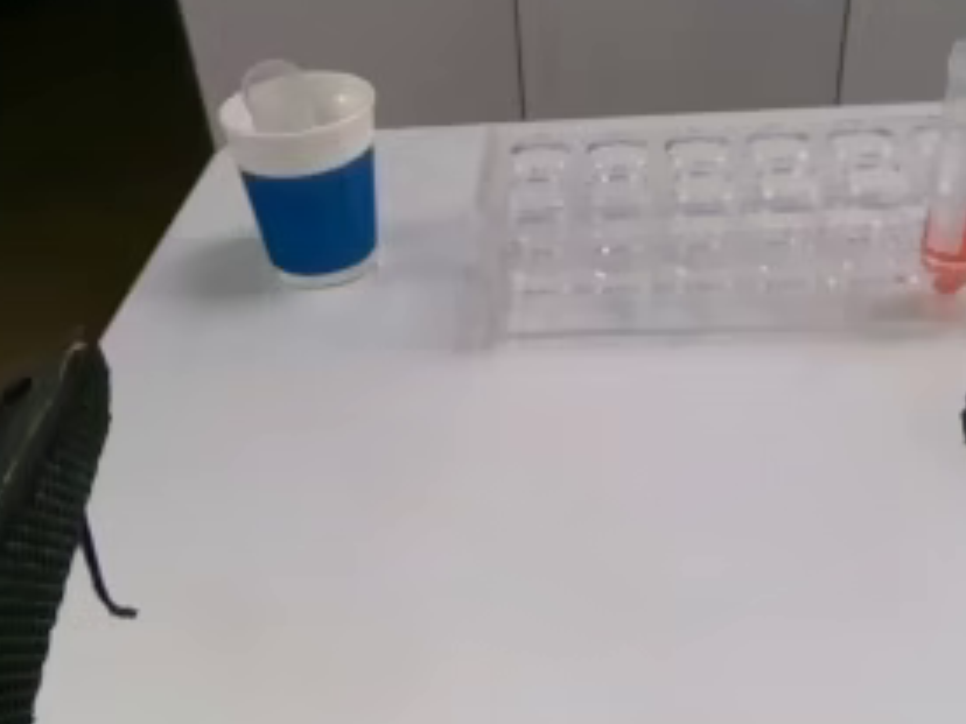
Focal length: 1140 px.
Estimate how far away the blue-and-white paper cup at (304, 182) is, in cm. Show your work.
True size ≈ 6.5 cm
Endpoints: (250, 201), (373, 160)
Apparent size = √((373 - 250)² + (201 - 160)²) = 130 px
Distance = focal length × true size / apparent size = 1140 × 6.5 / 130 = 57.0 cm
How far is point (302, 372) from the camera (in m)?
0.537
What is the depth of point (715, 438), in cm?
46.7
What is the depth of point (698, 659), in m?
0.384
